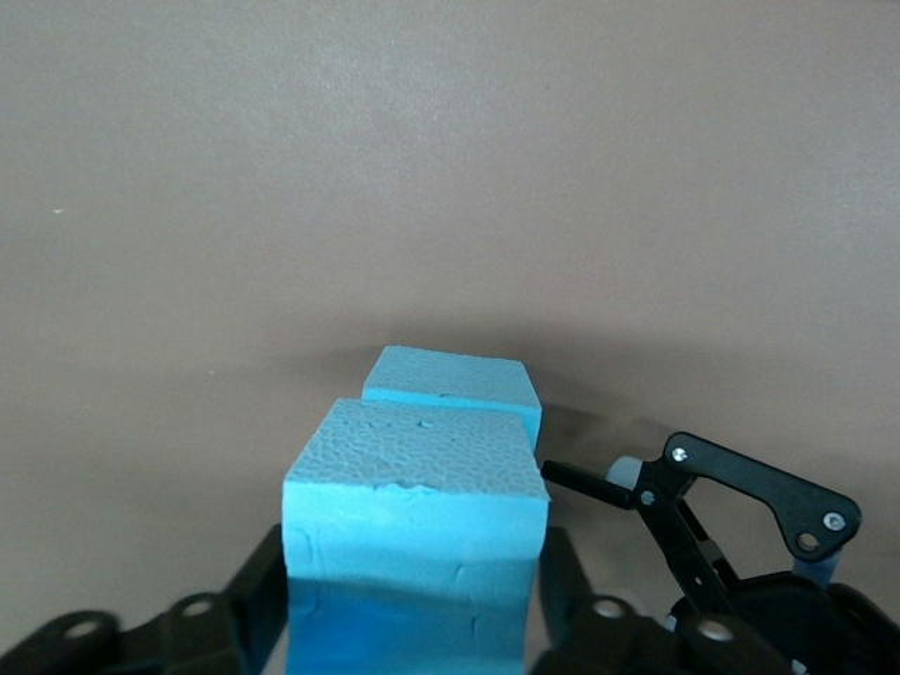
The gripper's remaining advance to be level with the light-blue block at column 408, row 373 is 3 centimetres.
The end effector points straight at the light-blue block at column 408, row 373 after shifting 1 centimetre to the left and 5 centimetres up.
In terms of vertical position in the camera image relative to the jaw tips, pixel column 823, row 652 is further down.
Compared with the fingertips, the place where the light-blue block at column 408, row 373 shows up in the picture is higher.
